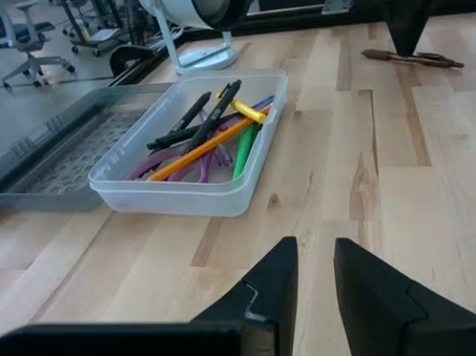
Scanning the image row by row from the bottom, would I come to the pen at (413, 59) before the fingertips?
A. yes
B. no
B
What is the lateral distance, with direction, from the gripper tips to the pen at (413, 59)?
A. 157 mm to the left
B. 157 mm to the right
B
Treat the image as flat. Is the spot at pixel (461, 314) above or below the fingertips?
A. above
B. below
B
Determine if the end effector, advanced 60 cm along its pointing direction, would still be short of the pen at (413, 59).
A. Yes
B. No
B
